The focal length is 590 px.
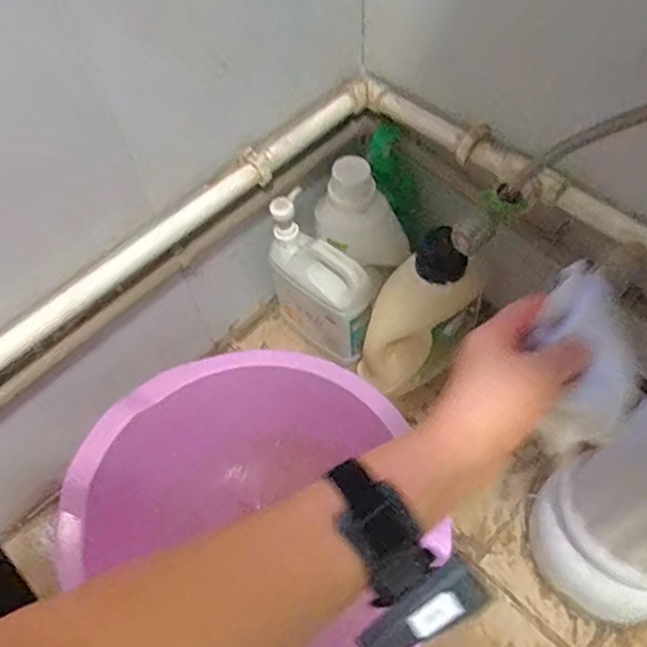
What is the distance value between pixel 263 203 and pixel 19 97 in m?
0.291

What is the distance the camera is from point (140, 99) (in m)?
0.532

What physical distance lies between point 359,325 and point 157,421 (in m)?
0.266

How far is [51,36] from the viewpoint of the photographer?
44.3cm

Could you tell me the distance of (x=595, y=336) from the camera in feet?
1.190

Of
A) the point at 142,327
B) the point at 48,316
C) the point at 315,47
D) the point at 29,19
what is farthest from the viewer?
the point at 142,327

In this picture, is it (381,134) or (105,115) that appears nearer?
(105,115)

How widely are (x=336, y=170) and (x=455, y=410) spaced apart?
0.415 m

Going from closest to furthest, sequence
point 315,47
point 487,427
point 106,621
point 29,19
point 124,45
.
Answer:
1. point 106,621
2. point 487,427
3. point 29,19
4. point 124,45
5. point 315,47

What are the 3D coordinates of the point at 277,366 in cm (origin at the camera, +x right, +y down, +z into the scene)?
(-5.3, 5.0, 68.9)

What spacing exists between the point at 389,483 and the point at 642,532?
0.337m

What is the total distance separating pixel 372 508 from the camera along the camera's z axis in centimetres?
29.6

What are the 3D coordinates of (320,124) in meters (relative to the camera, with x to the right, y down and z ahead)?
(-0.004, -0.224, 0.666)

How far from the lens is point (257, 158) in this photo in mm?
634

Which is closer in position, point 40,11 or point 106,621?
point 106,621

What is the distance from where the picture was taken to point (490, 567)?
69.8 cm

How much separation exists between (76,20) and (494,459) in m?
0.433

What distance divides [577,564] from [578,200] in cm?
37.8

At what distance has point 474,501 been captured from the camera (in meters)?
0.741

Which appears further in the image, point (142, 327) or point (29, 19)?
point (142, 327)

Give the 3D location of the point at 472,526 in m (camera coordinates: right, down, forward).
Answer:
(0.183, 0.251, 0.727)

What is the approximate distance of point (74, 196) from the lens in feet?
1.817

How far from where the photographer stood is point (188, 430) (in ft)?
2.167
